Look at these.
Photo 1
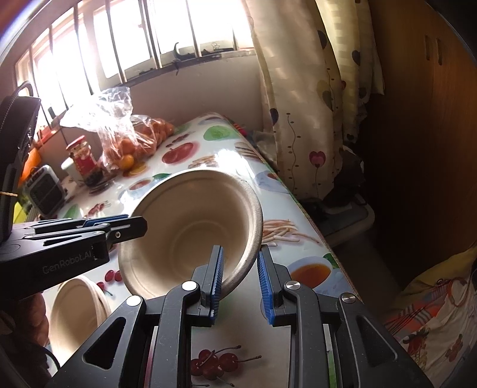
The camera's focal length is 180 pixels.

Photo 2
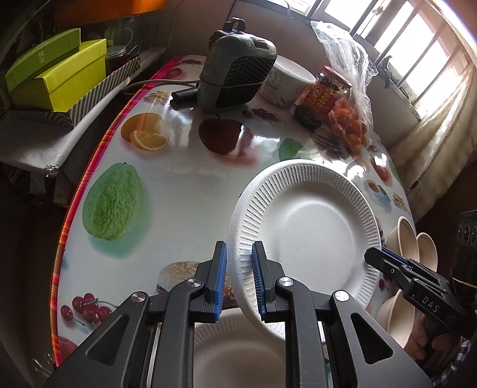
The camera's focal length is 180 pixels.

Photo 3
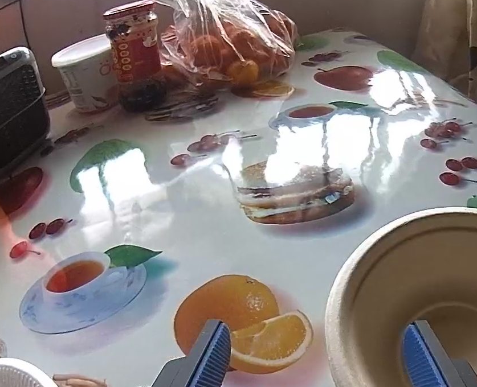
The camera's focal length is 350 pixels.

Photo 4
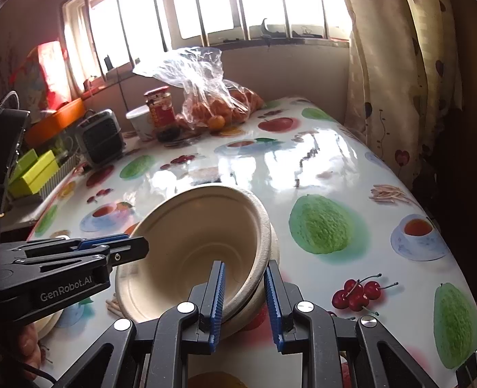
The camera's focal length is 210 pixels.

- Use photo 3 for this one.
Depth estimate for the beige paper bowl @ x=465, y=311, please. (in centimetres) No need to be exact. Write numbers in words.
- Fifteen centimetres.
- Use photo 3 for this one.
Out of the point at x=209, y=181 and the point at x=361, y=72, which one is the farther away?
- The point at x=361, y=72.
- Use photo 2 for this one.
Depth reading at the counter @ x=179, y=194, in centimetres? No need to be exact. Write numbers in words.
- Nineteen centimetres.
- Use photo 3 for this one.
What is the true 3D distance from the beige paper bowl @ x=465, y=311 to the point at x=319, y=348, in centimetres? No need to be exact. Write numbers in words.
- Eight centimetres.
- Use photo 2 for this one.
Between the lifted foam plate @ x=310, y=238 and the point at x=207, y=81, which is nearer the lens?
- The lifted foam plate @ x=310, y=238.
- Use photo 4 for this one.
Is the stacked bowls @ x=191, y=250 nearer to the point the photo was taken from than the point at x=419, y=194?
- Yes.
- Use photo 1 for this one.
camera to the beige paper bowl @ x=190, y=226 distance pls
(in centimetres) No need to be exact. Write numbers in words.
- Nineteen centimetres.
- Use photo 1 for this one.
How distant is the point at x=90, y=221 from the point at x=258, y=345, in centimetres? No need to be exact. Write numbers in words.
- Eighteen centimetres.
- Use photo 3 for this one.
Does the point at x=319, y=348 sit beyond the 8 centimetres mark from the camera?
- Yes.
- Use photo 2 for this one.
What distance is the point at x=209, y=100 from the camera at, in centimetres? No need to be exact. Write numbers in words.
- Twenty-four centimetres.
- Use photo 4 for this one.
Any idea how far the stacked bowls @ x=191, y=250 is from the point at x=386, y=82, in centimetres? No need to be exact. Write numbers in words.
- Fifty-five centimetres.
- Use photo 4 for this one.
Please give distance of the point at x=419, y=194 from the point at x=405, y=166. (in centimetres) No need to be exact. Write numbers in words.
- Nineteen centimetres.
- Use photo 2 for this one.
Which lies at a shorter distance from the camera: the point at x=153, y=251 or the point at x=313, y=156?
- The point at x=153, y=251.
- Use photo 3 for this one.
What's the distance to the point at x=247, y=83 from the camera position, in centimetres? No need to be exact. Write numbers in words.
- Forty-four centimetres.
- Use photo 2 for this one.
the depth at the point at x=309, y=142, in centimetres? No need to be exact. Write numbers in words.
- Thirty-two centimetres.
